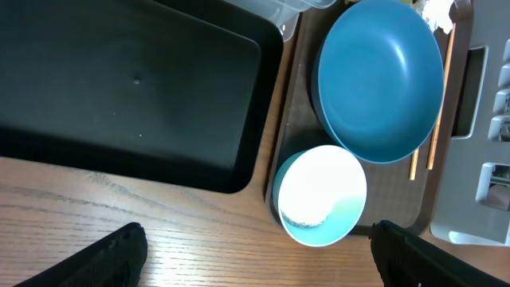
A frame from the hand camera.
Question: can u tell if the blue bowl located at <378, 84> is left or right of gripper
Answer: right

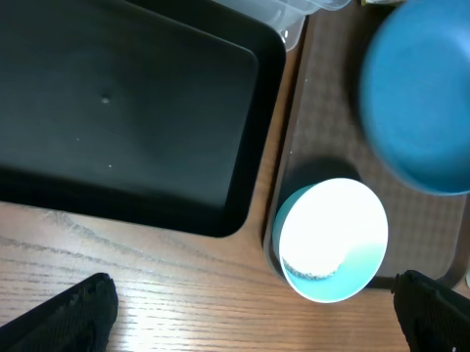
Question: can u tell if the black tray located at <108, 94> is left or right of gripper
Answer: left

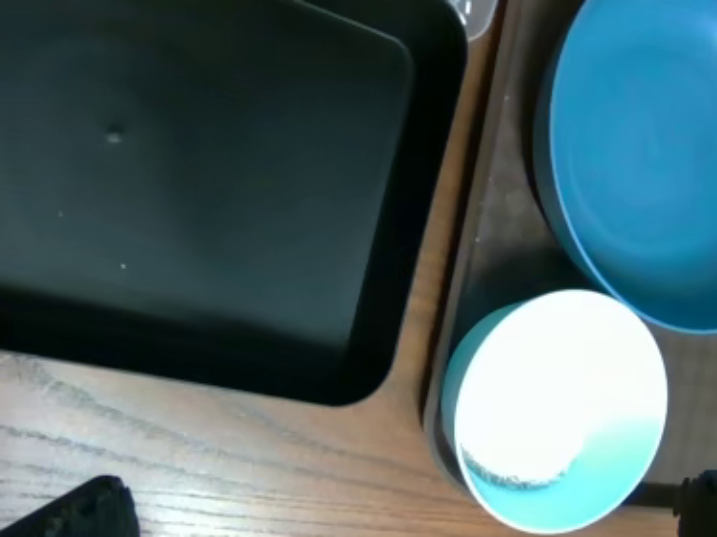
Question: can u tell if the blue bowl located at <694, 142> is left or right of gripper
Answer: right

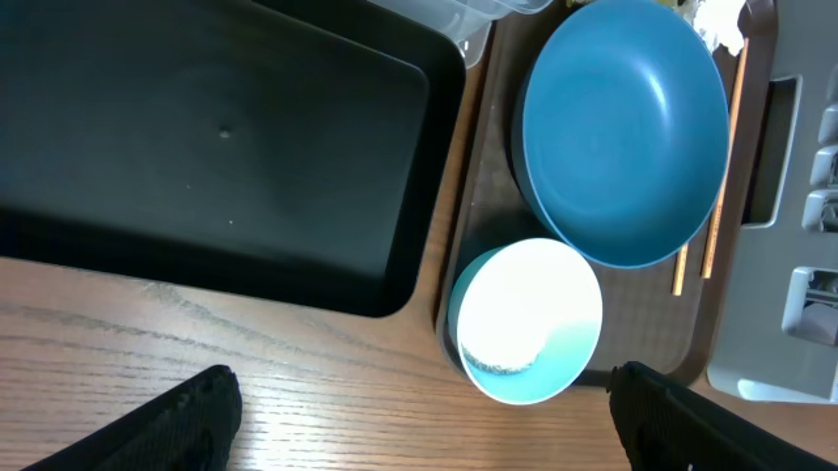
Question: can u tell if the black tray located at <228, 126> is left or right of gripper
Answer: left

